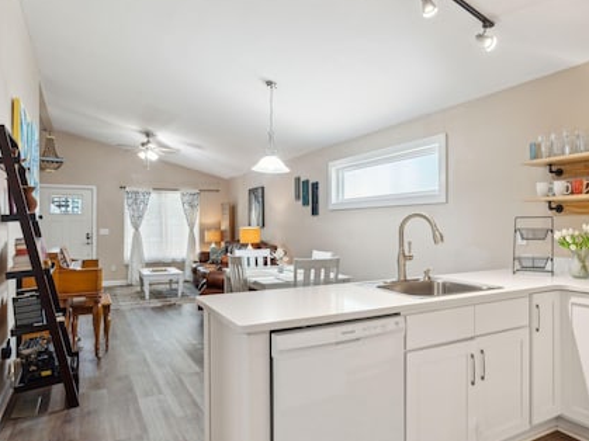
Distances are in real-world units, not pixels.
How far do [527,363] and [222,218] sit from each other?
27.2 ft

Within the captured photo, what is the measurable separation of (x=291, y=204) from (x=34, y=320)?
4.25 metres

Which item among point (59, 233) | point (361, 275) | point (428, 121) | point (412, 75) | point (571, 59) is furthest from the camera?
point (59, 233)

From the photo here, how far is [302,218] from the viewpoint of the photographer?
654 centimetres

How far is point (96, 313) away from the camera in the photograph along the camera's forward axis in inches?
164

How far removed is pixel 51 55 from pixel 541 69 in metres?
5.02

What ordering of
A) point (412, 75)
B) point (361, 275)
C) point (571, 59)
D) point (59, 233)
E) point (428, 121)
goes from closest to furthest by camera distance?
1. point (571, 59)
2. point (412, 75)
3. point (428, 121)
4. point (361, 275)
5. point (59, 233)

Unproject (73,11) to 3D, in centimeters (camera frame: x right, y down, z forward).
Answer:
(-188, -181, 391)

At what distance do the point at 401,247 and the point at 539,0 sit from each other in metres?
1.58

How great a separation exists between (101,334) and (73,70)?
3.12 m

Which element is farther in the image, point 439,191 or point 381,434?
point 439,191

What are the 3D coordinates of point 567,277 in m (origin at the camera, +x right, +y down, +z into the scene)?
(1.82, 0.38, 2.59)

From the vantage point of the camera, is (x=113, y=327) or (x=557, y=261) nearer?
(x=557, y=261)

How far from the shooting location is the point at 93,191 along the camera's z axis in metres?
9.01

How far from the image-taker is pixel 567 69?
274 centimetres

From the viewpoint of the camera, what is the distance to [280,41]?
336cm

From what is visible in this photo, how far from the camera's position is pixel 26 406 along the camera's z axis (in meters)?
3.15

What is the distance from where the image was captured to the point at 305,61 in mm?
3575

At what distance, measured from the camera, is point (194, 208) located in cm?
965

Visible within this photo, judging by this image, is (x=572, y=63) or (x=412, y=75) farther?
(x=412, y=75)

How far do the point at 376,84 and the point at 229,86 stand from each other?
165cm

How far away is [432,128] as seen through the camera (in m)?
3.92

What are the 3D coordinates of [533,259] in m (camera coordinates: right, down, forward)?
(1.74, 0.28, 2.85)
